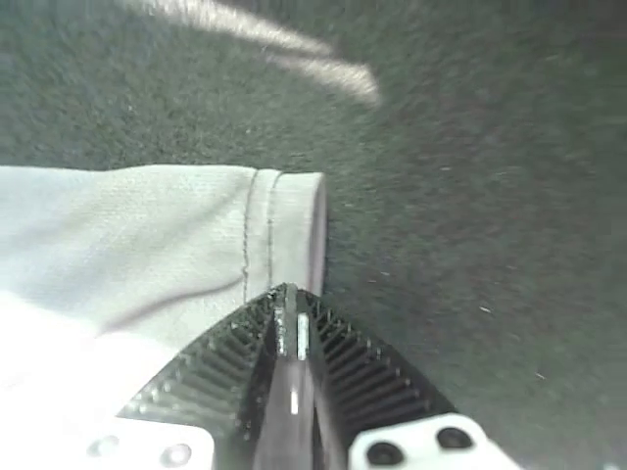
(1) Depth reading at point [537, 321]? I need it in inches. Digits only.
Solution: 6.4
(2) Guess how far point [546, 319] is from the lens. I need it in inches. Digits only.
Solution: 6.3
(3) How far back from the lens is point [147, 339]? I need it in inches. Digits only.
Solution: 5.7
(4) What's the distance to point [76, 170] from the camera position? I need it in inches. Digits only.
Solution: 5.7
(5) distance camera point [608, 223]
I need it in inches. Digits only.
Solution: 6.0
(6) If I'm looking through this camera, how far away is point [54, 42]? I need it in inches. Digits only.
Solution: 5.5
